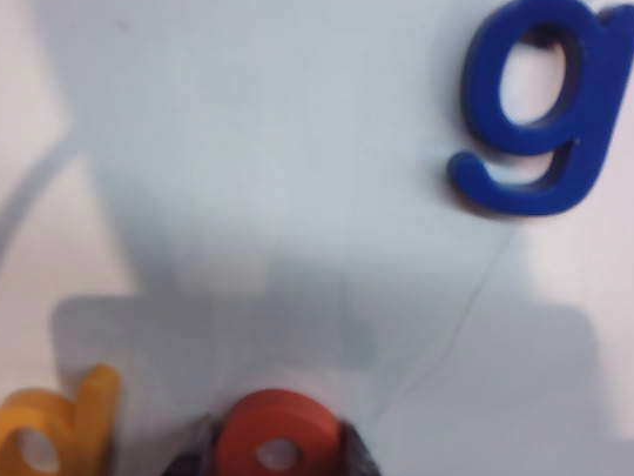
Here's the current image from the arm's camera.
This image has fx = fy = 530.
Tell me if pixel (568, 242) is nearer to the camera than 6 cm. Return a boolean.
False
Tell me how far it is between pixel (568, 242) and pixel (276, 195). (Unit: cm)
4.2 cm
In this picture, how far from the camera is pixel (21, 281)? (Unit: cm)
8.0 cm
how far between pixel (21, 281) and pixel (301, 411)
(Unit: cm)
4.6 cm
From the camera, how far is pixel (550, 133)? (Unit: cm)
6.8 cm
